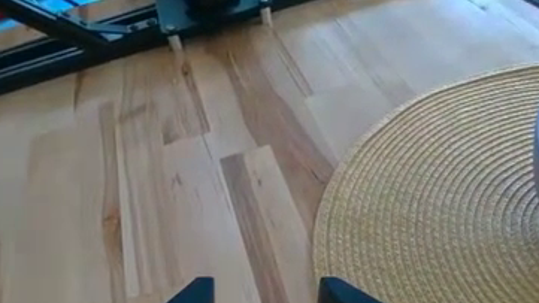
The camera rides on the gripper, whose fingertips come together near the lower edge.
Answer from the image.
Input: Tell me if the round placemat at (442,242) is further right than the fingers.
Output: Yes
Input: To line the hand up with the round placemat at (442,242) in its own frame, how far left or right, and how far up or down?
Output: Right 0.122 metres and down 0.067 metres
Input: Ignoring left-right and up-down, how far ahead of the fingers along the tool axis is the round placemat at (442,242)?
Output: 0.180 metres
